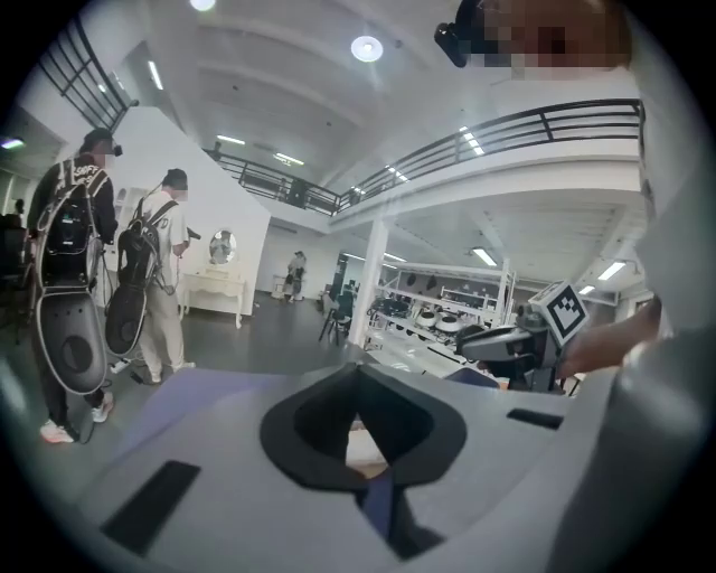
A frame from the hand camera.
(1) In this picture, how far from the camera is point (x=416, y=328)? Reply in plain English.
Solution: Depth: 207 cm.
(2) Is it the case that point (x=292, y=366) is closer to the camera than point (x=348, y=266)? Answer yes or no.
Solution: Yes.
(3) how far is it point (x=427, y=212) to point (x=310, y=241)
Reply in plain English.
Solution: They're about 421 cm apart.
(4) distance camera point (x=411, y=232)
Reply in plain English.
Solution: 389 cm or so.
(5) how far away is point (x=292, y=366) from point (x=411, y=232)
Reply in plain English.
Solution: About 368 cm, straight-line.
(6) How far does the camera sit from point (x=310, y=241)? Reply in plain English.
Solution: About 550 cm.
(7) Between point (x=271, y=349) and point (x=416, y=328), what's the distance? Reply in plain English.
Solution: Around 197 cm.
